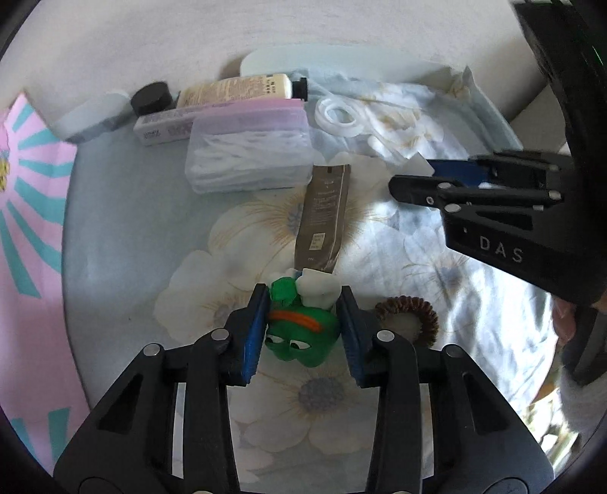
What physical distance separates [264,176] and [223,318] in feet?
0.33

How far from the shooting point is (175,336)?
14.3cm

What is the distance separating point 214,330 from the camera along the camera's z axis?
82 millimetres

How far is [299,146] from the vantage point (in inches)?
6.14

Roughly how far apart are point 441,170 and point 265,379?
0.632 feet

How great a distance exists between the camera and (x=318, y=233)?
147 mm

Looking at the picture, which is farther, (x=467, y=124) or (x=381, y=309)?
(x=467, y=124)

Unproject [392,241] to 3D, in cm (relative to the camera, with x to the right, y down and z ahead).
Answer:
(6.5, -0.4, 15.8)

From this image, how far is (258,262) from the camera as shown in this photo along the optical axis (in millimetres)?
154

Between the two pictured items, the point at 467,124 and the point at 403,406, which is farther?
the point at 467,124

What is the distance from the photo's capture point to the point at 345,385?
137 millimetres

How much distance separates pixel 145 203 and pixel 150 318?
10.1cm

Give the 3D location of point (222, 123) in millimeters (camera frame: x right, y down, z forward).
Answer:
(-61, -96, 155)

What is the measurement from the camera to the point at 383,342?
7.5 cm

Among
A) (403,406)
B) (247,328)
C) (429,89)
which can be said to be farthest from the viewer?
(429,89)

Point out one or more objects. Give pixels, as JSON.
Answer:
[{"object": "brown sachet", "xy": [322, 217]}]

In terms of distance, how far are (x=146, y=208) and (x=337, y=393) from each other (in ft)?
0.70

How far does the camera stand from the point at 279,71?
178 millimetres
